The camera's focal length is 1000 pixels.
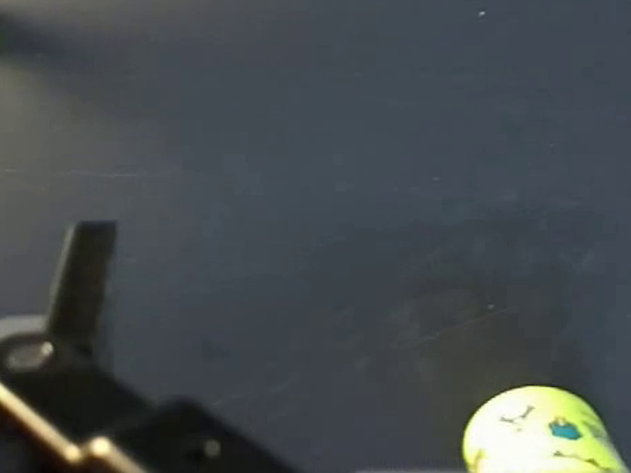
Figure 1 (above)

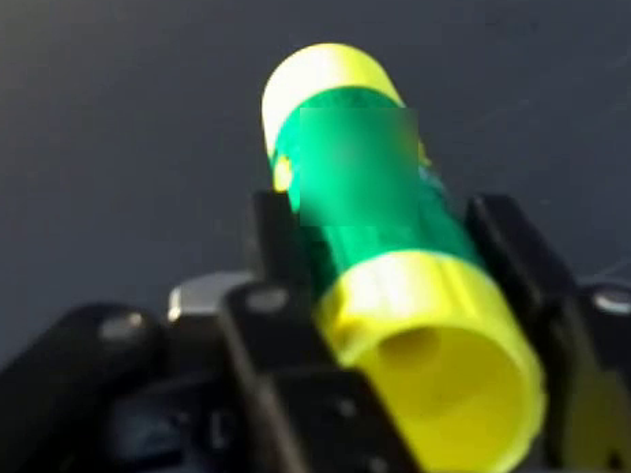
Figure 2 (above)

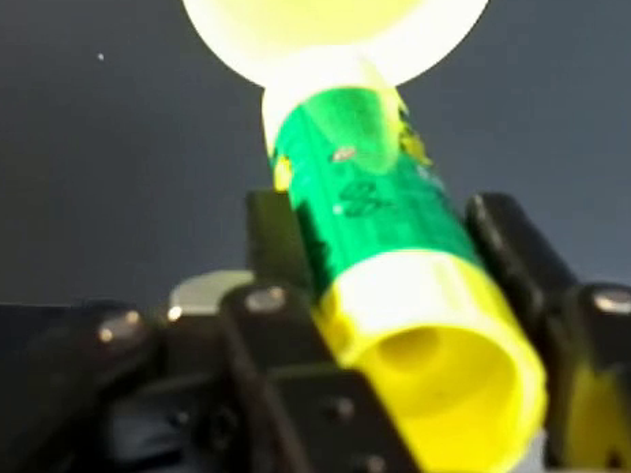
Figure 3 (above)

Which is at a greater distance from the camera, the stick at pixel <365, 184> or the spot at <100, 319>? The stick at pixel <365, 184>.
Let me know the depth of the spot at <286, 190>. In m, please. 0.167 m.
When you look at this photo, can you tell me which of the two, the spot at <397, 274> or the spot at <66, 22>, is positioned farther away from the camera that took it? The spot at <66, 22>.
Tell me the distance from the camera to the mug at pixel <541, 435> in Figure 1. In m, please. 0.588 m.
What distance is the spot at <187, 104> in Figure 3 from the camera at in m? 0.392 m.
